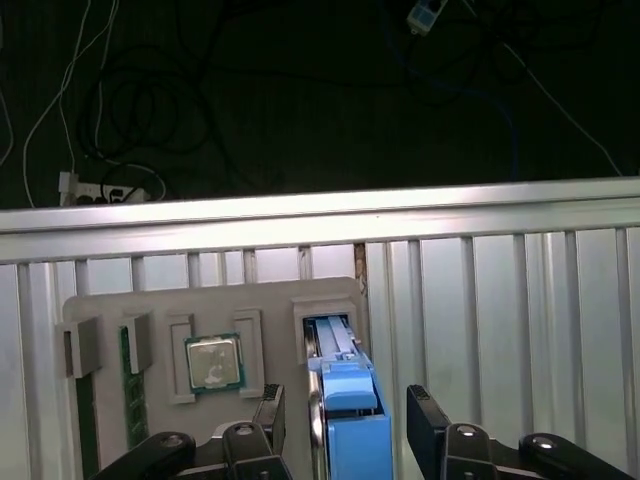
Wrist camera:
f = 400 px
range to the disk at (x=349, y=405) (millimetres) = 125
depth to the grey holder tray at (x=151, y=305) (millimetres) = 272
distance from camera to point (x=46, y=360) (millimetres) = 278
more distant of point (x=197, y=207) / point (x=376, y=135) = point (x=376, y=135)
